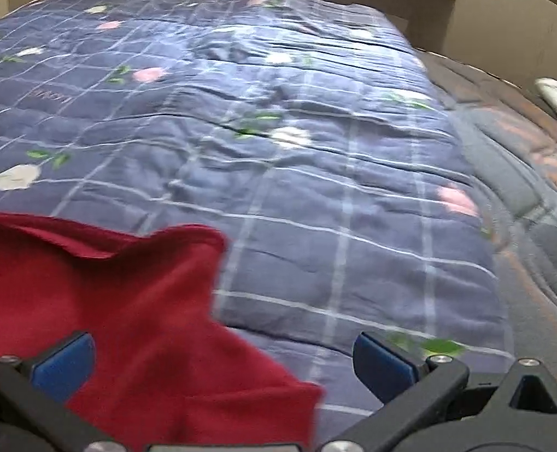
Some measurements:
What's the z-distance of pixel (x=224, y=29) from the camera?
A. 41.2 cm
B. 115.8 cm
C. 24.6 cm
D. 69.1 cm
D
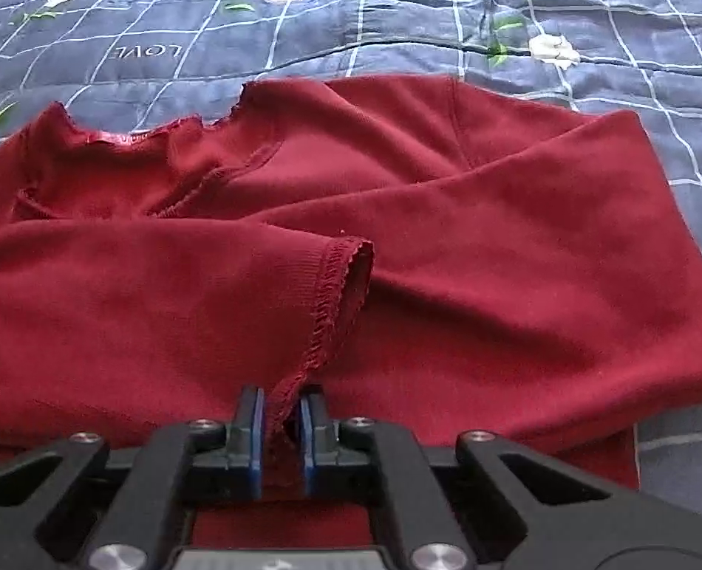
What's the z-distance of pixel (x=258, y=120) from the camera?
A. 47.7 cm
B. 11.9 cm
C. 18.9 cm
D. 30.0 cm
D
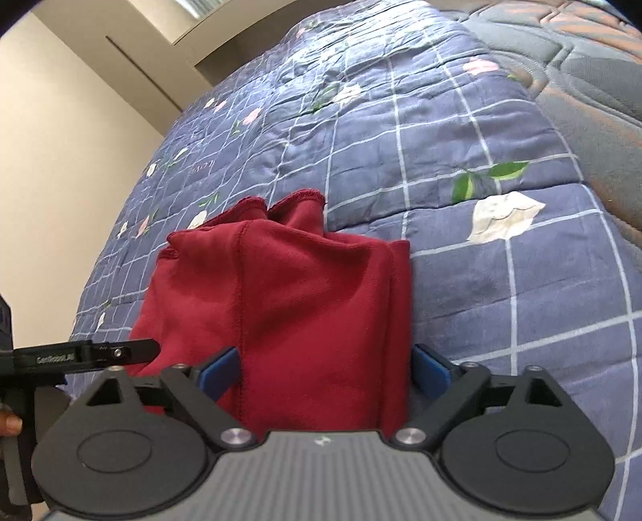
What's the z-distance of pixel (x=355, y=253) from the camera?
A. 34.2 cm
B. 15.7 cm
B
